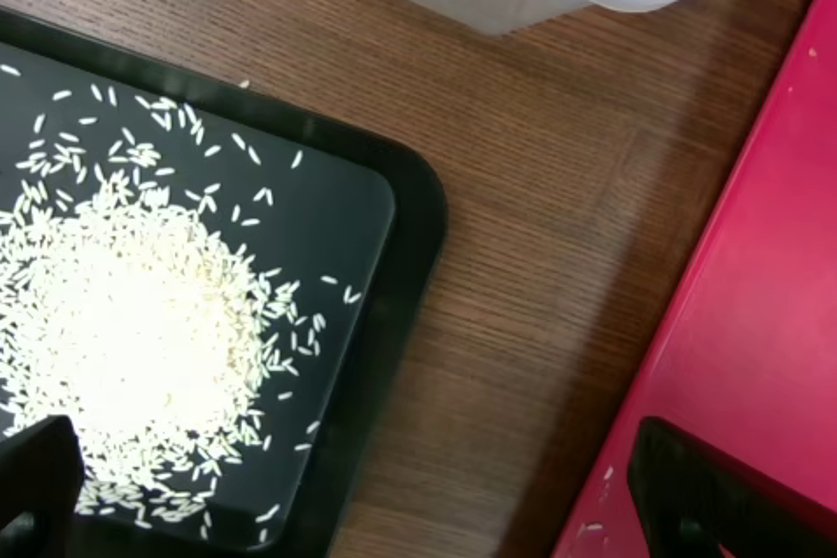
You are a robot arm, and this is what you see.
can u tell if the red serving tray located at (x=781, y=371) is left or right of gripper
Should be right.
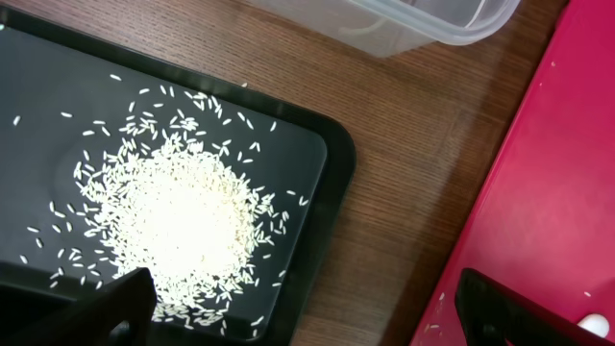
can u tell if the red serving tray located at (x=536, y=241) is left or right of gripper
Should be right.
